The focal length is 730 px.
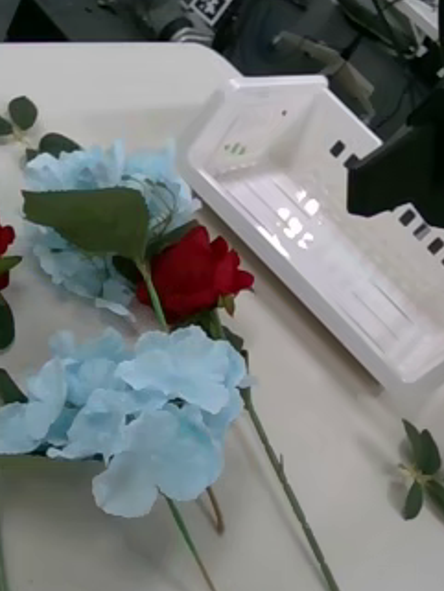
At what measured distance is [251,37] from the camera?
379.4 centimetres

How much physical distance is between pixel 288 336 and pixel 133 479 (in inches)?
13.90

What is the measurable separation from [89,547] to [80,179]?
261 mm

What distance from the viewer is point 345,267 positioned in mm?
868

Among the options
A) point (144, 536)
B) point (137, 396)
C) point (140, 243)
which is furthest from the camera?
point (140, 243)

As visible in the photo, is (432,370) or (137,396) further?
(432,370)

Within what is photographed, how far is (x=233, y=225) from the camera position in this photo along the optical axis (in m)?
0.746

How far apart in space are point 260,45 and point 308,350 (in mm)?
3368

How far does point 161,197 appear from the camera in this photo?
0.556 m

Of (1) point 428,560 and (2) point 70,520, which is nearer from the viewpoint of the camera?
(2) point 70,520

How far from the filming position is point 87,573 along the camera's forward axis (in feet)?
1.354

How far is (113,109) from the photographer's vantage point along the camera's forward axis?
0.823m

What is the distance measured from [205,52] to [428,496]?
745 millimetres

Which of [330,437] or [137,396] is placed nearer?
[137,396]

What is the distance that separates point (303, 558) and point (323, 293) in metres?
0.281

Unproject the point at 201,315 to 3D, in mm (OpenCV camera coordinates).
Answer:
(-17, 17, 586)

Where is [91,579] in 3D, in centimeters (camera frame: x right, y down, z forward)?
(-7.7, 16.7, 41.1)

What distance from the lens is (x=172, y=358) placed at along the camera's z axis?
0.423 metres

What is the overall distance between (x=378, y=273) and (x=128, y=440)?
58.8 cm

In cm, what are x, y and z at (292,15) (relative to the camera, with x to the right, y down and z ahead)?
(42.4, -170.0, 451.8)

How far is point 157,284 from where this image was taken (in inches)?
22.55

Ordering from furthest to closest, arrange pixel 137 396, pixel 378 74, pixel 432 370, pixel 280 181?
pixel 378 74 → pixel 280 181 → pixel 432 370 → pixel 137 396

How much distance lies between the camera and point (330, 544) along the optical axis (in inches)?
21.57
